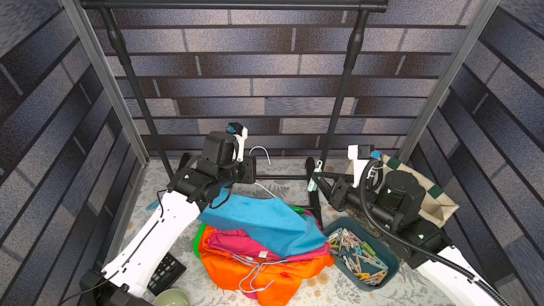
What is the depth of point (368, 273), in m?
0.887
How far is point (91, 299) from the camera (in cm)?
42.6
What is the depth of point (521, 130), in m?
0.693
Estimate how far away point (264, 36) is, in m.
0.875
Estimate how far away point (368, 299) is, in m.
0.847
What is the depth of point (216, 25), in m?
0.847
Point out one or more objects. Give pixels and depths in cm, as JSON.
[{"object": "black clothes rack", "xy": [361, 8], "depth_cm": 57.0}]
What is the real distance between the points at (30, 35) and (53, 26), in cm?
10.1
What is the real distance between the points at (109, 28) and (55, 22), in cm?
25.4
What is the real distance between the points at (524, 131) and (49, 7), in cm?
127.4
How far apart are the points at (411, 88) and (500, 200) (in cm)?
49.6
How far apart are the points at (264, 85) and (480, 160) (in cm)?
74.4
